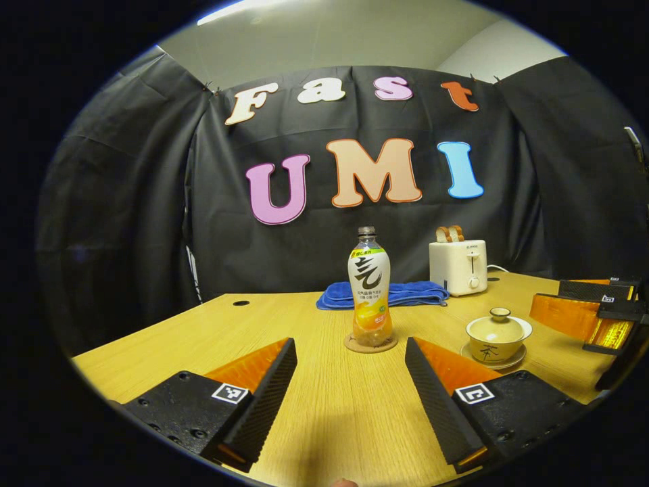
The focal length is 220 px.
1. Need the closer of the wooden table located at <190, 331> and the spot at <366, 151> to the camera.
the wooden table located at <190, 331>
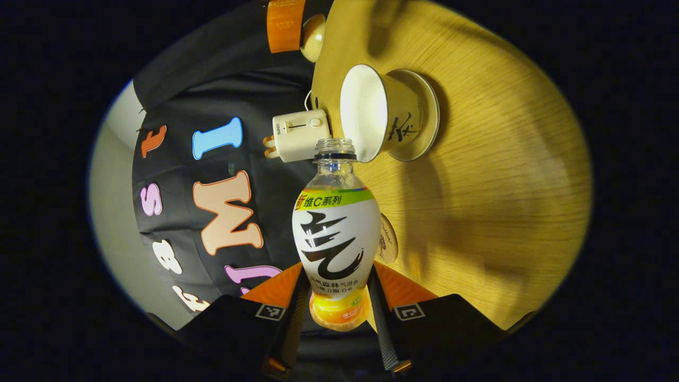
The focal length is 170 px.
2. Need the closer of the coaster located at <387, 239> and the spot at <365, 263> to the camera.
the spot at <365, 263>
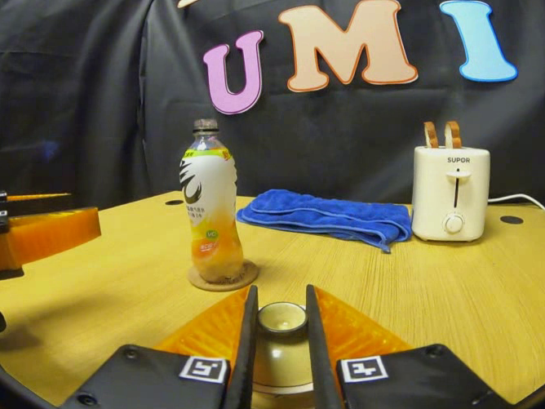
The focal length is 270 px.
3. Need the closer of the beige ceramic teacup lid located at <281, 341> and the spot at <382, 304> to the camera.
the beige ceramic teacup lid located at <281, 341>
